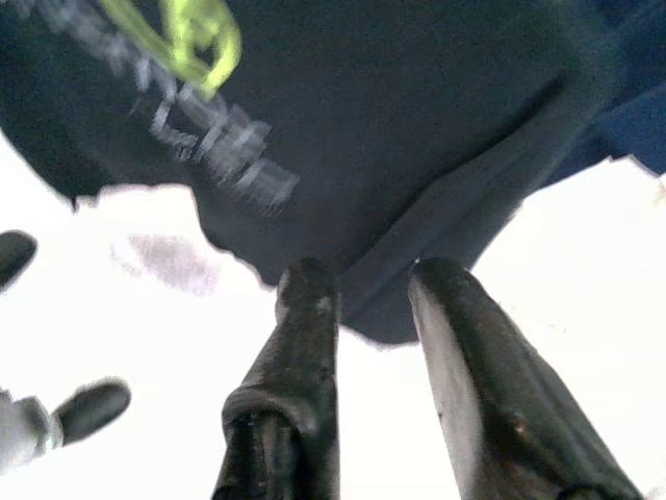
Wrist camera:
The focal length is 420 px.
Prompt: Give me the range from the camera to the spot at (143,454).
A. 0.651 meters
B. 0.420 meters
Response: A.

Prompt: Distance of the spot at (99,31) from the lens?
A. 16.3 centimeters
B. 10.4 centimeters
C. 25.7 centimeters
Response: C.

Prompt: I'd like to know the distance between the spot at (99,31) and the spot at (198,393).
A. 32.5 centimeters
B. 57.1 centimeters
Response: B.

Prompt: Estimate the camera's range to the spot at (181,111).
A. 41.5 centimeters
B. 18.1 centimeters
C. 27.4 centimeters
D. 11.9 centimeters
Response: C.

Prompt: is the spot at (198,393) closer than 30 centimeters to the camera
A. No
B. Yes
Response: A.

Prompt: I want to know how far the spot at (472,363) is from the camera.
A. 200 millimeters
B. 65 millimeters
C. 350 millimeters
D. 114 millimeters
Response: B.

